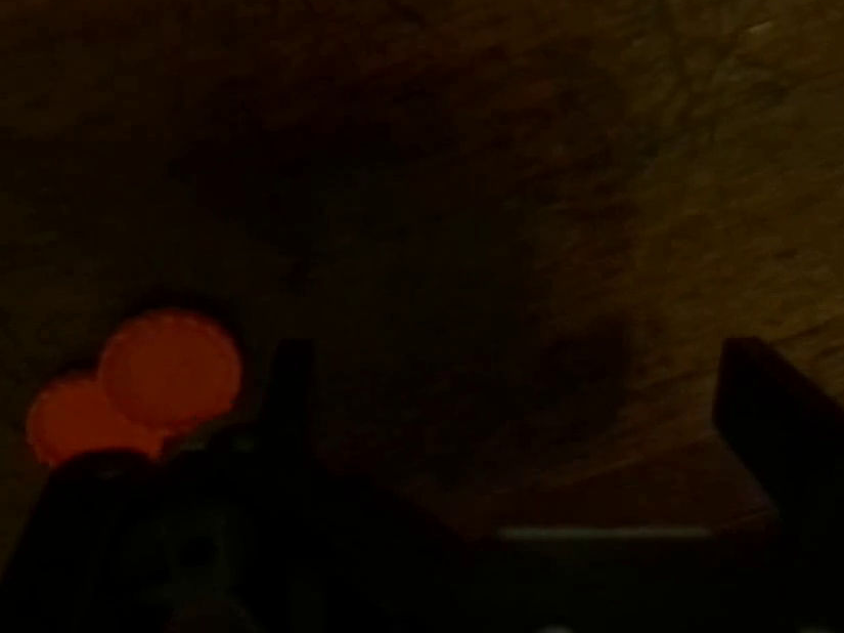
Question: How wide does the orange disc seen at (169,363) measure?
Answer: 31 millimeters.

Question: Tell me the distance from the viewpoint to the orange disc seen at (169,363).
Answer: 169 millimeters.

